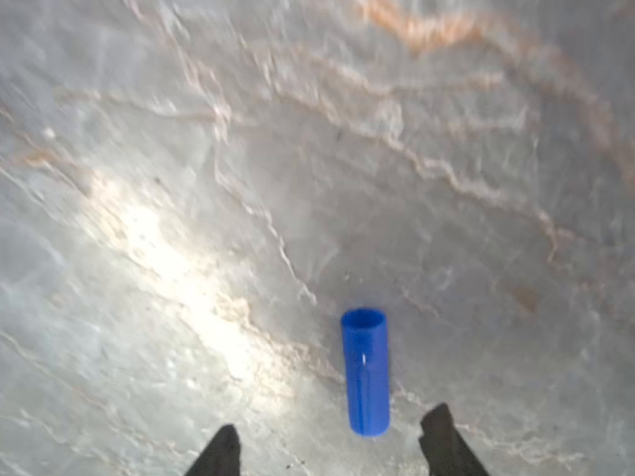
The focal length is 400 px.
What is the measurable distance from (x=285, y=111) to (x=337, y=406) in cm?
9.0

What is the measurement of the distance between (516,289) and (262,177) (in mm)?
86

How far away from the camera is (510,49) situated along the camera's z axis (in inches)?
4.25

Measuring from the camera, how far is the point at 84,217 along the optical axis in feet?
0.392

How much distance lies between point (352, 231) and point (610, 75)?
0.085 metres

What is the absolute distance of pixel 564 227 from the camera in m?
0.121

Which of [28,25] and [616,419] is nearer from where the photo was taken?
[28,25]

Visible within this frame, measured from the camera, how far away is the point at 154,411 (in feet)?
0.444

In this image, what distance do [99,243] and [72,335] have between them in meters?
0.030

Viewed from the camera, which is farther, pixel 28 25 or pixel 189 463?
pixel 189 463

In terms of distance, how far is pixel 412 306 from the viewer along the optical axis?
127 mm

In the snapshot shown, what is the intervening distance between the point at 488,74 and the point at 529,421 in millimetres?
109

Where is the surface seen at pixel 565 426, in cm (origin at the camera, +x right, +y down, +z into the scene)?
(8.7, 6.1, 13.8)

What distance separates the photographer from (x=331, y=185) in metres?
0.117

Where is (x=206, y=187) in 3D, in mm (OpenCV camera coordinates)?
(-32, -14, 117)

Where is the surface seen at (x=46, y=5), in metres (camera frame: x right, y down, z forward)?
(-0.070, -0.057, 0.106)

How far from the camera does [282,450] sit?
139mm

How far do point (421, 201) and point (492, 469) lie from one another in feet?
0.312

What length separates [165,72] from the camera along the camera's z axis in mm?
110

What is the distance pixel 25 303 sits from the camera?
0.413 ft
